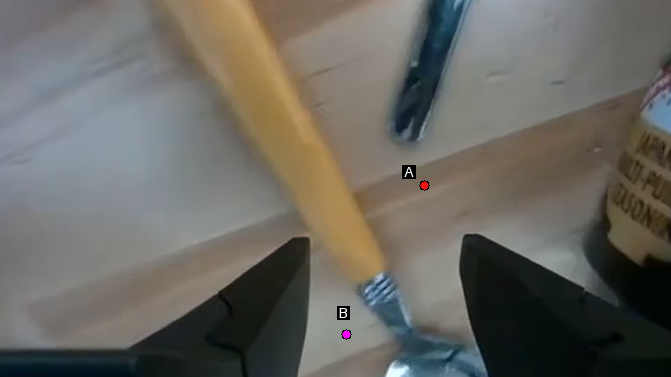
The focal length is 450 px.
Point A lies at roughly 12.5 cm from the camera.
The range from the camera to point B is 15.0 cm.
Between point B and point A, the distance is 5.9 cm.
